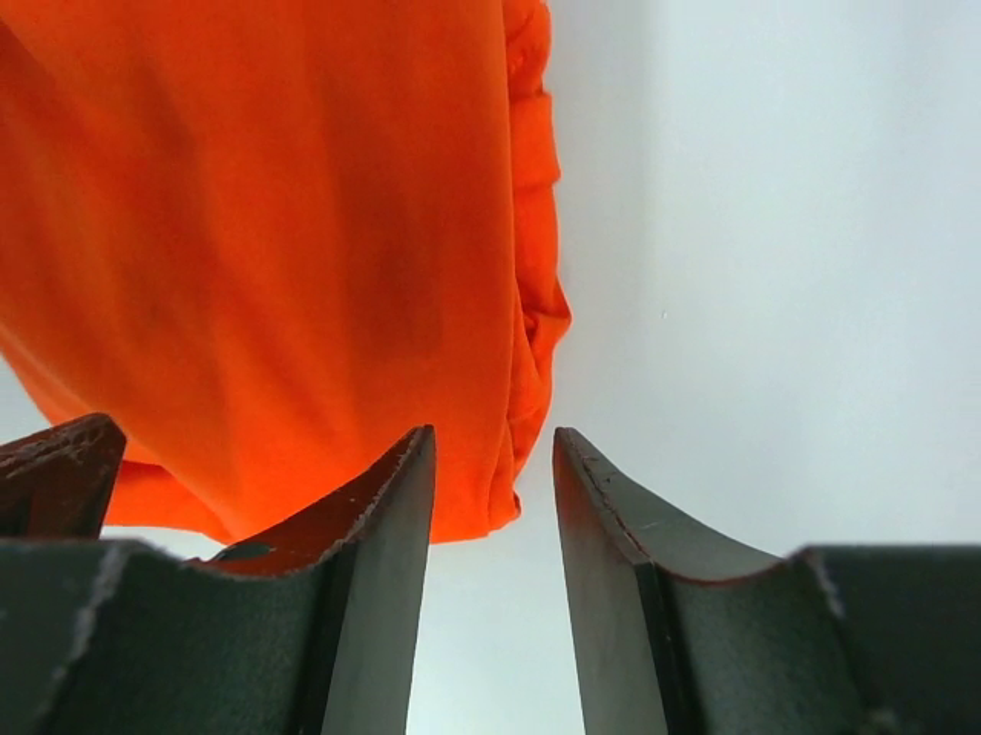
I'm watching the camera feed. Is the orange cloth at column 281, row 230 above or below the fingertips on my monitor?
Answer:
above
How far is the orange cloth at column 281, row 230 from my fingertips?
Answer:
roughly 7.9cm
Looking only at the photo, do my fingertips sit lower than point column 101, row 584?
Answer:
no
